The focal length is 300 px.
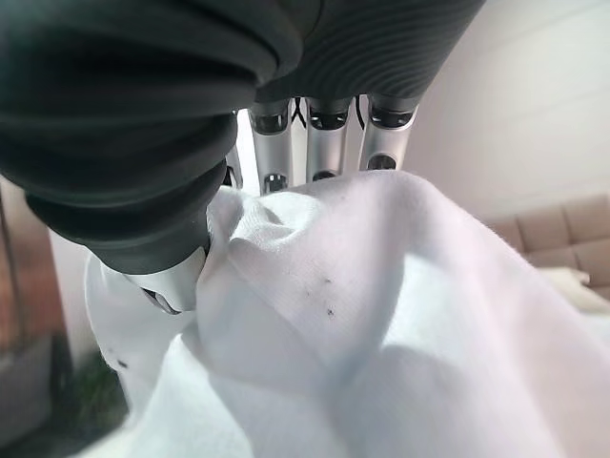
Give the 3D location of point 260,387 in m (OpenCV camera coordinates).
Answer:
(-0.008, 0.038, 0.078)

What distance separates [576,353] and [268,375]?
9.2cm

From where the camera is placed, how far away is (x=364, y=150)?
0.442ft

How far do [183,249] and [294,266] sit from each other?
1.17 inches

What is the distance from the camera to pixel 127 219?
6.4cm

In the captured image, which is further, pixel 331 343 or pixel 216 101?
pixel 331 343

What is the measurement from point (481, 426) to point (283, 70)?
3.66 inches

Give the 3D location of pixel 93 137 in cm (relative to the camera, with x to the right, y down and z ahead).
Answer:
(-3.3, -1.7, 5.1)

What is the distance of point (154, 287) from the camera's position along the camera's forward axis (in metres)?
0.082

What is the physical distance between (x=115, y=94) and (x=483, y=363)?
95 millimetres

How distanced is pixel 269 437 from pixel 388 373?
3.3cm

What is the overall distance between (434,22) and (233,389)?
0.099 m

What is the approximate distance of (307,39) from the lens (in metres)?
0.066

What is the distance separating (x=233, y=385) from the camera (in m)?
0.080

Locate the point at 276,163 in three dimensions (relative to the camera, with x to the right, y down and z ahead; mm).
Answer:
(-6, -37, 142)

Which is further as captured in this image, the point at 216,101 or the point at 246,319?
the point at 246,319

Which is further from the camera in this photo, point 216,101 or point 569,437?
point 569,437

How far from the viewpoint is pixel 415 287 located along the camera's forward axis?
8.4 cm

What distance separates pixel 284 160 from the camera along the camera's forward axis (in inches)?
5.64

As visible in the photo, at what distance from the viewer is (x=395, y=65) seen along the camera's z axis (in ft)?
0.254

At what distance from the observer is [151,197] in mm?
61
